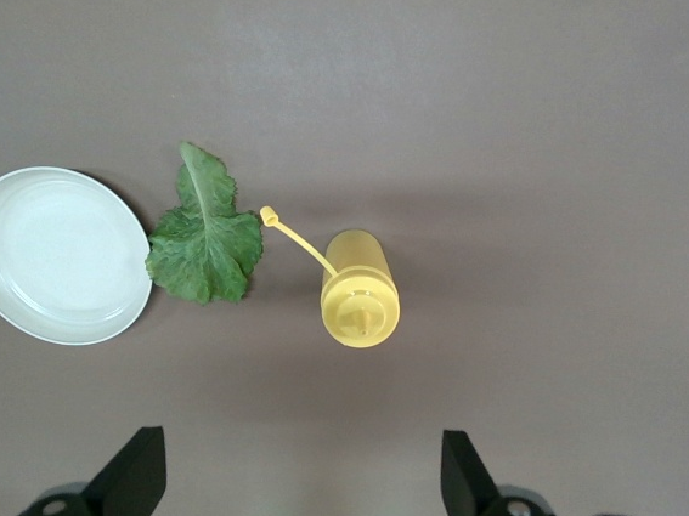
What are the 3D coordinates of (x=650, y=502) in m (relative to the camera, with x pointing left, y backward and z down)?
(-0.414, -0.626, 0.331)

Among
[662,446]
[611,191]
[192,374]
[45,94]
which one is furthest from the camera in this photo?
[662,446]

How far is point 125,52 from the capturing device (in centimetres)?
46.5

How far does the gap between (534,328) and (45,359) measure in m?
0.58

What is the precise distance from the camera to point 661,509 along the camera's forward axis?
2.064 ft

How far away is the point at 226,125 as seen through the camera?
0.49 m

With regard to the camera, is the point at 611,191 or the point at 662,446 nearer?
the point at 611,191

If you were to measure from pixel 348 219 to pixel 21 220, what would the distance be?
0.35 m

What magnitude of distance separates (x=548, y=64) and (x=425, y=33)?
127 millimetres

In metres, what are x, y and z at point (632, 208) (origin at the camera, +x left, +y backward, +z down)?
(-0.314, -0.514, -0.054)

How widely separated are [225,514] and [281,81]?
55.4cm

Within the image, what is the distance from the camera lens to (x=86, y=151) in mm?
490

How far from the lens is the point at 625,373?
1.872 feet

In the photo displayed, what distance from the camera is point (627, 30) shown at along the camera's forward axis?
0.47m

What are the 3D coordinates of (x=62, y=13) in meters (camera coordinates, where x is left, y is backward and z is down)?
(0.273, -0.455, -0.237)

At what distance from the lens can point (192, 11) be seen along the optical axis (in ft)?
1.49

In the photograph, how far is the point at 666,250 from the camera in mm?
528

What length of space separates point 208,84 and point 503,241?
13.90 inches

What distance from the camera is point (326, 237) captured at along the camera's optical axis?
52.0 centimetres

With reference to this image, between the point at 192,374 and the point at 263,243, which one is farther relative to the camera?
the point at 192,374

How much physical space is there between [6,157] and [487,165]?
0.51m

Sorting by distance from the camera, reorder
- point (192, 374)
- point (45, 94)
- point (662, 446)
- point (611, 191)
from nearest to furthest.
point (45, 94) → point (611, 191) → point (192, 374) → point (662, 446)

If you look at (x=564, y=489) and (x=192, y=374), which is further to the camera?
(x=564, y=489)
